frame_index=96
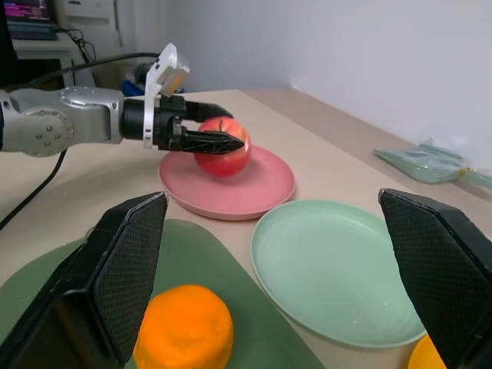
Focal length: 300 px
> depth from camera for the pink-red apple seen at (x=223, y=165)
41 centimetres
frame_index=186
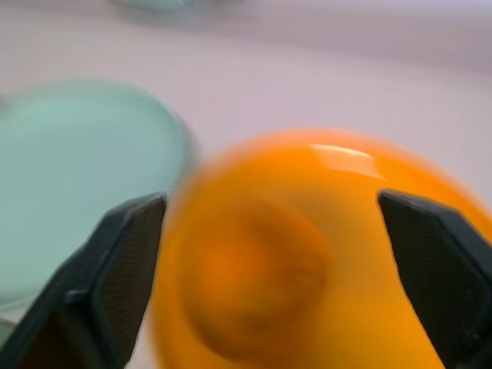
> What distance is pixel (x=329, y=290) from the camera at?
15 centimetres
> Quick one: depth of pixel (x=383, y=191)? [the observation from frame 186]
10 centimetres
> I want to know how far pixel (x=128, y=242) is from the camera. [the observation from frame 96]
7 centimetres
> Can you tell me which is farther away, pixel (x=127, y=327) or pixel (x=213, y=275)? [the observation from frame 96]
Pixel (x=213, y=275)
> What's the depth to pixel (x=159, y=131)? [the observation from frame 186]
25 centimetres
